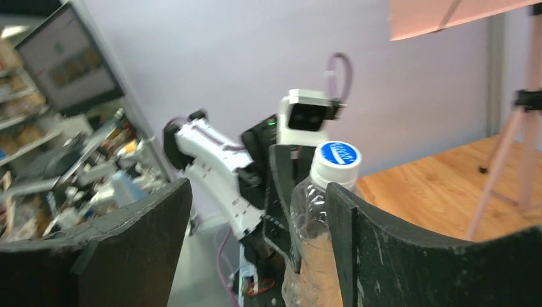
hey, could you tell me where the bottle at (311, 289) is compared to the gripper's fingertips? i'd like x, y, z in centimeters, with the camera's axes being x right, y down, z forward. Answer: 4.0, 9.0, 6.5
